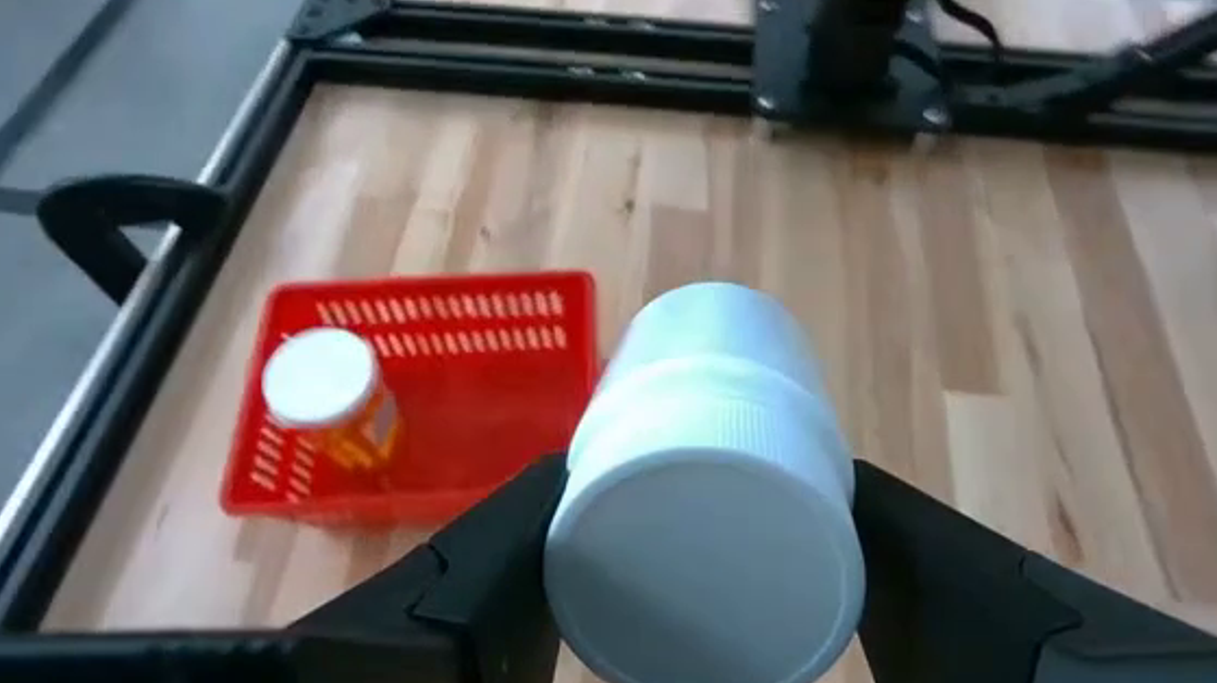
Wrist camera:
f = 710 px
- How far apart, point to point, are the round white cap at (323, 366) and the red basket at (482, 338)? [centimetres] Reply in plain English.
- In the real scene, the round white cap at (323, 366) and the red basket at (482, 338) are separated by 8.6 centimetres, point to point.
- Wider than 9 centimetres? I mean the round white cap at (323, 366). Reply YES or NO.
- NO
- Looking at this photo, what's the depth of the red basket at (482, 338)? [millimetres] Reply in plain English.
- From where the picture was taken, the red basket at (482, 338) is about 359 millimetres away.
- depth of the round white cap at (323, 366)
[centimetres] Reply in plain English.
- The round white cap at (323, 366) sits 29.1 centimetres from the camera.
